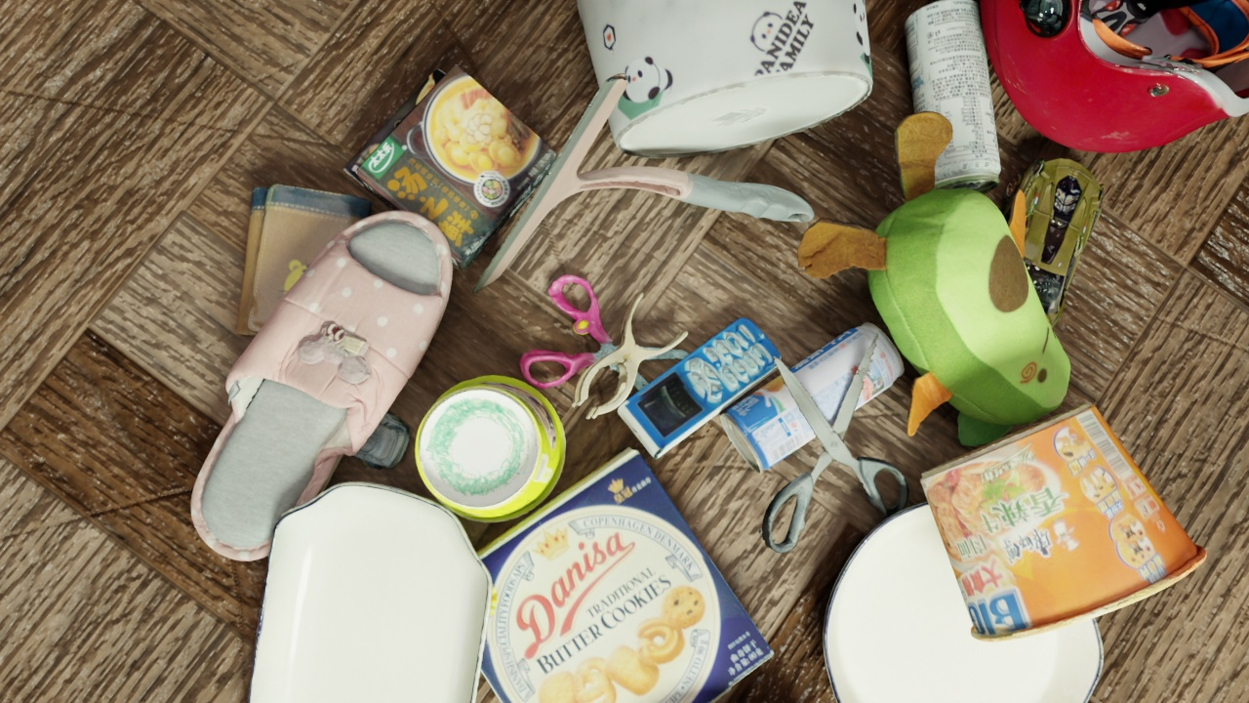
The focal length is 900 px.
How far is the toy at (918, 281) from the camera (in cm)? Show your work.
Opposite edges: (897, 128), (1059, 405)
Real span ≈ 22.6 cm
Span in pixels = √((1059 − 897)² + (405 − 128)²) = 321 px
Depth = focal length × real span / span in pixels = 900 × 22.6 / 321 = 63.4 cm
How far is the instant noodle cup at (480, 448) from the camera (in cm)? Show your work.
Opposite edges: (414, 448), (565, 448)
Real span ≈ 10.5 cm
Span in pixels = 565 − 414 = 151 px
Depth = focal length × real span / span in pixels = 900 × 10.5 / 151 = 62.6 cm
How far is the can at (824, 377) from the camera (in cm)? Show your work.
Opposite edges: (733, 447), (892, 343)
Real span ≈ 14.3 cm
Span in pixels = √((892 − 733)² + (447 − 343)²) = 190 px
Depth = focal length × real span / span in pixels = 900 × 14.3 / 190 = 67.7 cm
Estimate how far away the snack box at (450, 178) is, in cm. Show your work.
Opposite edges: (395, 113), (511, 215)
Real span ≈ 11.8 cm
Span in pixels = √((511 − 395)² + (215 − 113)²) = 154 px
Depth = focal length × real span / span in pixels = 900 × 11.8 / 154 = 69.0 cm
